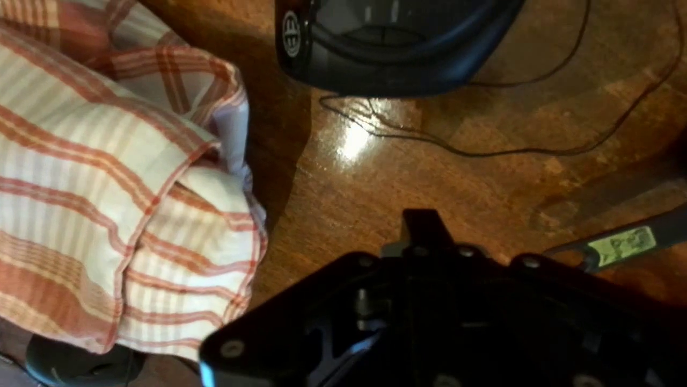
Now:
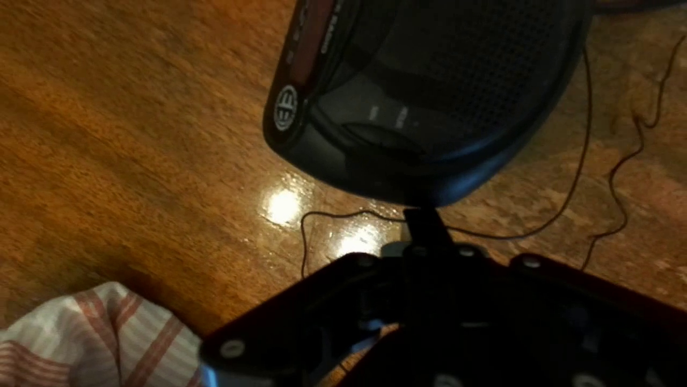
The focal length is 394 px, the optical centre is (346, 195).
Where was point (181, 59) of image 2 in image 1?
out of view
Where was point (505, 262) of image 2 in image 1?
on the gripper
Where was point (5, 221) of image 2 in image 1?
out of view
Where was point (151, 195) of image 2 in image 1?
out of view
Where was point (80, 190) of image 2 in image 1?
out of view
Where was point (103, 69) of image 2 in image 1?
out of view
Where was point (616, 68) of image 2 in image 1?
out of view
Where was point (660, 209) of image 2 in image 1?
out of view
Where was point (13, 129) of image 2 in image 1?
out of view
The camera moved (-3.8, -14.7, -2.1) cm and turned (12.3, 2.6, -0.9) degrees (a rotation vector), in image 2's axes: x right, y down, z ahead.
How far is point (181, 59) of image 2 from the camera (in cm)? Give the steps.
Same point in image 1: out of view, so can't triangulate
Estimated depth ≈ 18.9 cm
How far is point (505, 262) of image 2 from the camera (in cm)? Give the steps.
Same point in image 1: it moves with the camera, so can't triangulate
Estimated depth ≈ 20.3 cm
